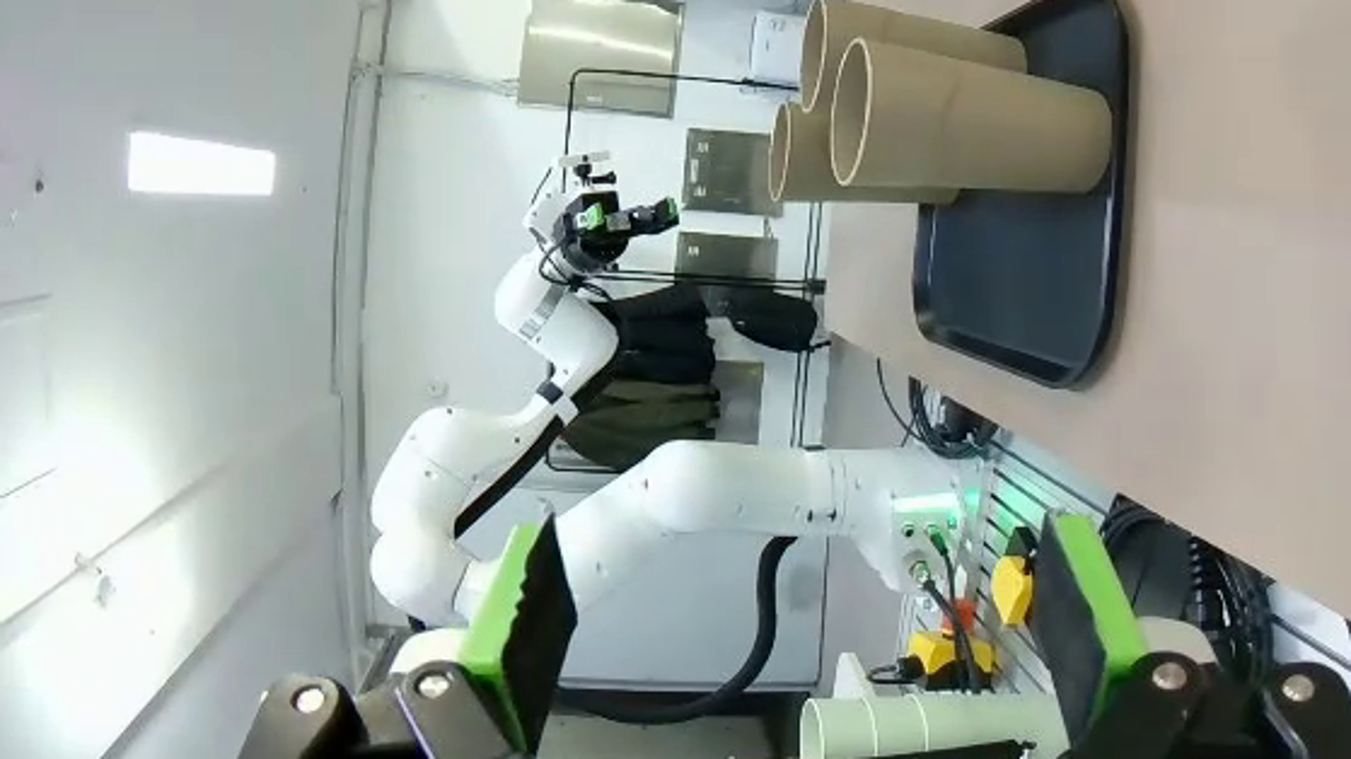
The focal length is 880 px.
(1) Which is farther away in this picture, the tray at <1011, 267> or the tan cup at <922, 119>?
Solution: the tray
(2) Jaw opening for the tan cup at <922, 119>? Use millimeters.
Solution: 71 millimeters
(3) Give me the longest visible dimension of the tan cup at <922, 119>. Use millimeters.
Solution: 171 millimeters
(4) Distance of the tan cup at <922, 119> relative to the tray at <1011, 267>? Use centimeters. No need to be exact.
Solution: 21 centimeters
